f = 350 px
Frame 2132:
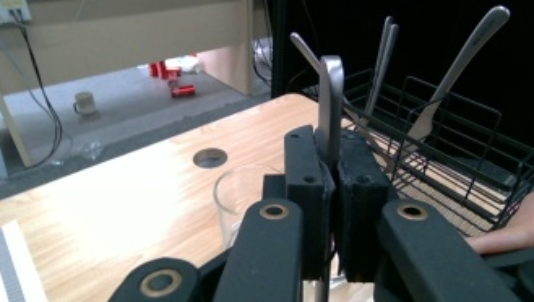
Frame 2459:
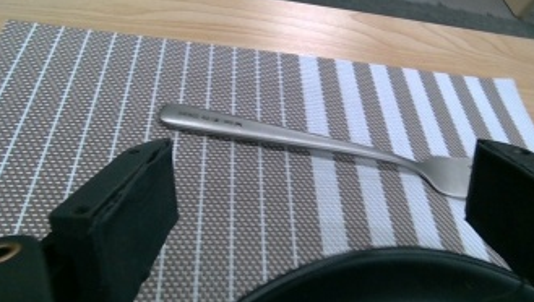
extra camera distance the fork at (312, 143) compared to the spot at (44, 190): 3 cm
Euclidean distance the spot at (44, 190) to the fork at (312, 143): 11 cm
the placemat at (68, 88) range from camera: 17 cm
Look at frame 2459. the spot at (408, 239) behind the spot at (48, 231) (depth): 2 cm
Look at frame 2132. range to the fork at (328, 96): 9 cm
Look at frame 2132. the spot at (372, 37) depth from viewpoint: 136 cm
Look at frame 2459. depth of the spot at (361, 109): 19 cm
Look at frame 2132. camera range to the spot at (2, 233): 40 cm
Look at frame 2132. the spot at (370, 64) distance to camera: 141 cm
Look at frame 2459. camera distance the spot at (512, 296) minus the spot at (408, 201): -5 cm
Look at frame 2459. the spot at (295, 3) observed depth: 23 cm
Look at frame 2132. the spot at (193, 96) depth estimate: 213 cm
